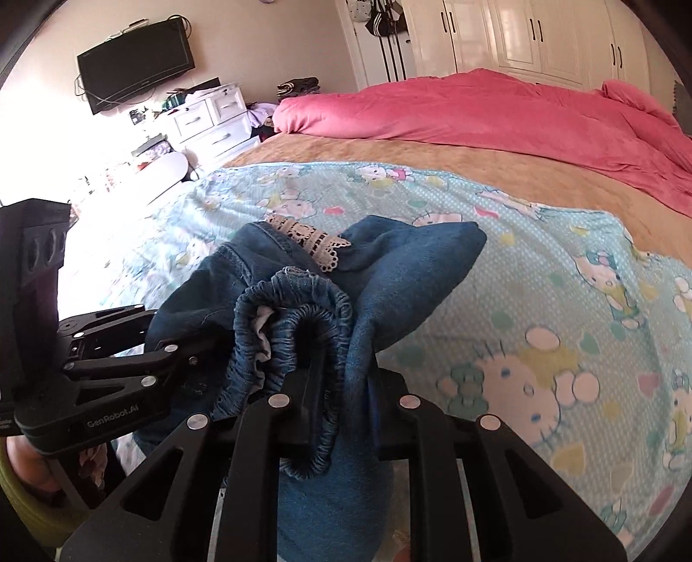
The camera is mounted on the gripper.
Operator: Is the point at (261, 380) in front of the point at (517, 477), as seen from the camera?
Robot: no
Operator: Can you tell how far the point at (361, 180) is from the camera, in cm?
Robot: 42.8 cm
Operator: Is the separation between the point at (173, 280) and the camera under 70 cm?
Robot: yes
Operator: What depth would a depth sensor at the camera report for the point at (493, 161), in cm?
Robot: 41.6 cm
